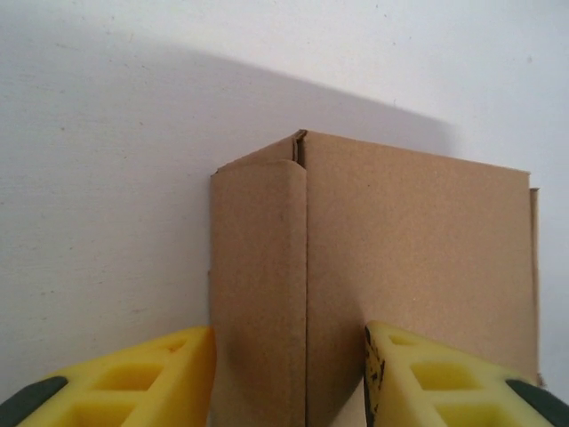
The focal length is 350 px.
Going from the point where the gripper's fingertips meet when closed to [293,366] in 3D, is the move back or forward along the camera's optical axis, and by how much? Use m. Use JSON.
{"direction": "back", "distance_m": 0.017}

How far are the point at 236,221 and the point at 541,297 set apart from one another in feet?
1.028

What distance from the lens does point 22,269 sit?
0.255 feet

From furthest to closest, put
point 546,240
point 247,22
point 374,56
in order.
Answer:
point 546,240
point 374,56
point 247,22

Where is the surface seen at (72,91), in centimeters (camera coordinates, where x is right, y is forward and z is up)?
(-5.1, 8.4, 3.0)

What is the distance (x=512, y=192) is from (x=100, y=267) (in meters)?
0.152

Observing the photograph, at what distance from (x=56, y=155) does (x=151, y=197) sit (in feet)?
0.079

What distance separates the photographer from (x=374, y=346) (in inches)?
3.02

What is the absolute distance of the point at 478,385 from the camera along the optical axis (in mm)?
61

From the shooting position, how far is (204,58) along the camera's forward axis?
0.105 m

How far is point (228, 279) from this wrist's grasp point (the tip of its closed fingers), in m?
0.023

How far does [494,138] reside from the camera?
23.3cm

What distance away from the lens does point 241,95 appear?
113 mm

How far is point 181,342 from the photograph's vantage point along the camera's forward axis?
8.1 cm

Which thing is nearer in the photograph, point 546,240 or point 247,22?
point 247,22

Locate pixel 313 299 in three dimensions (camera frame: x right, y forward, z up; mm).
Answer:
(7, 80, -20)

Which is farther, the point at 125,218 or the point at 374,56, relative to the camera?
the point at 374,56

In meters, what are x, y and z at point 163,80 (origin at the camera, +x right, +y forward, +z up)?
(-0.033, 0.097, 0.037)

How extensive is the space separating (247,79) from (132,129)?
4.2 cm

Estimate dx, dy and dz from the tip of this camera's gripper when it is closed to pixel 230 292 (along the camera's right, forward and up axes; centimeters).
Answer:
(-1.6, 0.1, 1.3)

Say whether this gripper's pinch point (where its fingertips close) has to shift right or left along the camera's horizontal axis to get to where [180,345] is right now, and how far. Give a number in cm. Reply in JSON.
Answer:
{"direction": "left", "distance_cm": 2.5}

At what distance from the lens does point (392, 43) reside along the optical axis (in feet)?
0.535

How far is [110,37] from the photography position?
0.089 meters

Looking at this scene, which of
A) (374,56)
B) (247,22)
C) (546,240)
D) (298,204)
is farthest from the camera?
(546,240)

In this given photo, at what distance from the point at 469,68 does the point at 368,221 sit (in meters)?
0.175

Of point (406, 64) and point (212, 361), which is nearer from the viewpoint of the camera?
point (212, 361)

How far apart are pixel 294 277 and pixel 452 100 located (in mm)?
173
